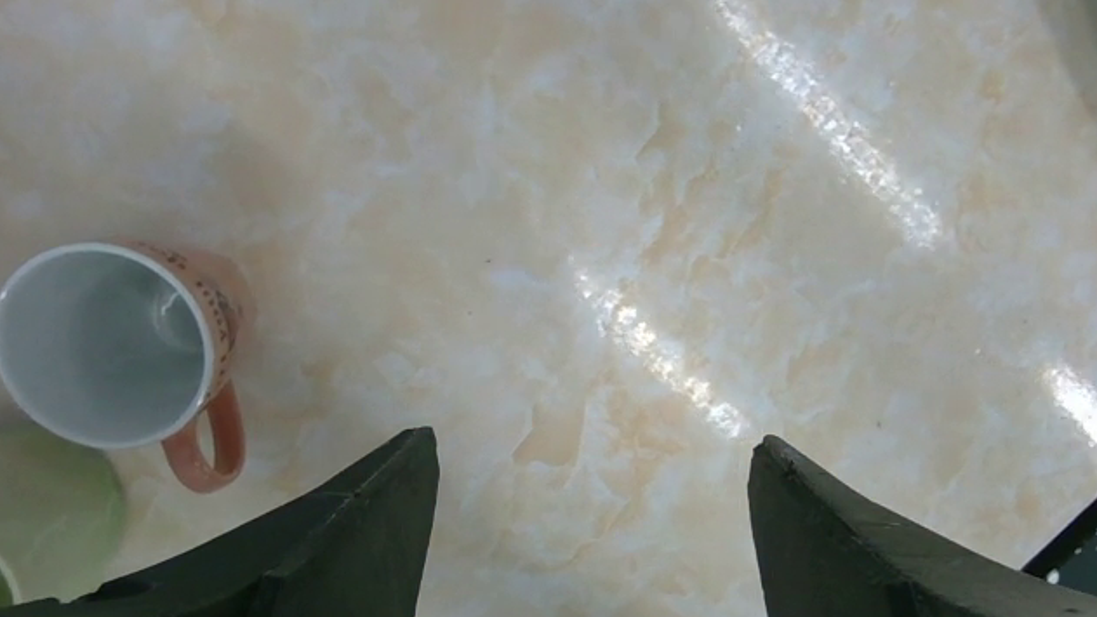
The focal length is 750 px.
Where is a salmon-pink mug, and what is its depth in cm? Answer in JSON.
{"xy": [120, 315], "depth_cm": 29.8}
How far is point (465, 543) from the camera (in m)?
0.36
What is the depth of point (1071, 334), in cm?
37.7
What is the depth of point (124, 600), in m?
0.07
